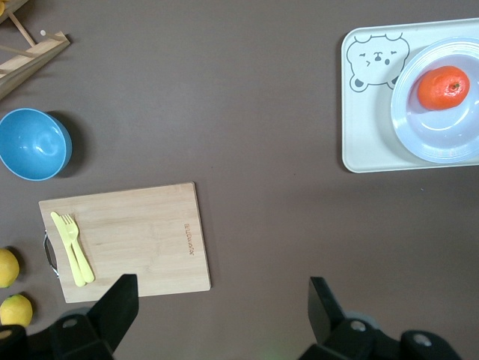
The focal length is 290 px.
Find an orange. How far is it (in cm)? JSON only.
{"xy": [443, 89], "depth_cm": 49.9}
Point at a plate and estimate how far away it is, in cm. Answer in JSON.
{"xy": [443, 136], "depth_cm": 55.6}
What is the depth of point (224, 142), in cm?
57.6
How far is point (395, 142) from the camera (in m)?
0.564
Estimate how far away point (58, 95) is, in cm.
56.7
